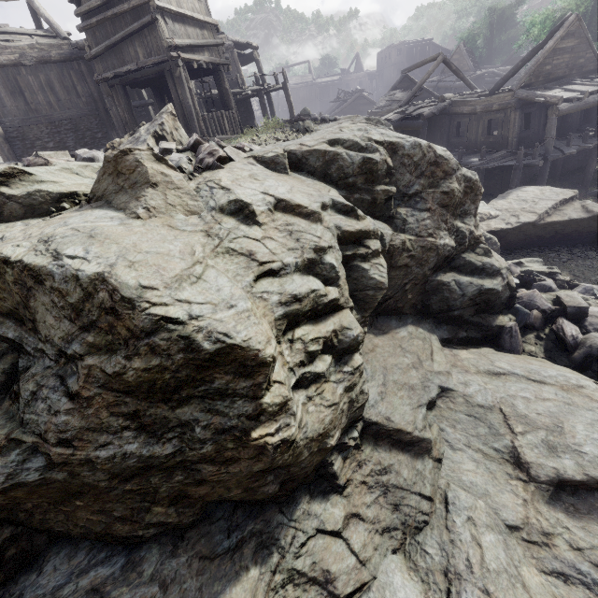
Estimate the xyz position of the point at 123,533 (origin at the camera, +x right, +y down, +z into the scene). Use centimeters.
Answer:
(-206, 275, 351)

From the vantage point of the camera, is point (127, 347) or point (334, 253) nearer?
point (127, 347)

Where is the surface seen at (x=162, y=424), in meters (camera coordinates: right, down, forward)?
(-1.33, 1.22, 2.90)

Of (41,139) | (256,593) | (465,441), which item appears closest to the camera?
(256,593)

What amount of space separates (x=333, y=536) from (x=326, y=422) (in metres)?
1.87

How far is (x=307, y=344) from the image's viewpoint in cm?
395

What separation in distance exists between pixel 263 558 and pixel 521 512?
13.4 ft

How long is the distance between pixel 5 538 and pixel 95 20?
14716 mm

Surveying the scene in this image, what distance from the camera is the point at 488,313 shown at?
8781 mm

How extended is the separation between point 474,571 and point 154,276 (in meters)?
5.57

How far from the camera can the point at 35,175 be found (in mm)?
4348

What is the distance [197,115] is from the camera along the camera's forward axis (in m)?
11.5

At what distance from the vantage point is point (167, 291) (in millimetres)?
2686

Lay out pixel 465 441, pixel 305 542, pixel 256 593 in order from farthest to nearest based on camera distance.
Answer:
pixel 465 441
pixel 305 542
pixel 256 593

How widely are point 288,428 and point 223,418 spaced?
723mm

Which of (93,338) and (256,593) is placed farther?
(256,593)

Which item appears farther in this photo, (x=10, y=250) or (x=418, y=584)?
(x=418, y=584)

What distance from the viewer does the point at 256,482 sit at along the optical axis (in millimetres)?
3523

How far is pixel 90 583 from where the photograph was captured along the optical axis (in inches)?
133

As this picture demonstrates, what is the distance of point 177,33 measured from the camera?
1051 centimetres

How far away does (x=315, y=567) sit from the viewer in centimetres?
409

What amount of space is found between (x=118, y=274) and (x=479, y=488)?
247 inches

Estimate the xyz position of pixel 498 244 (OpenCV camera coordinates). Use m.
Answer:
(8.36, -2.29, 12.53)
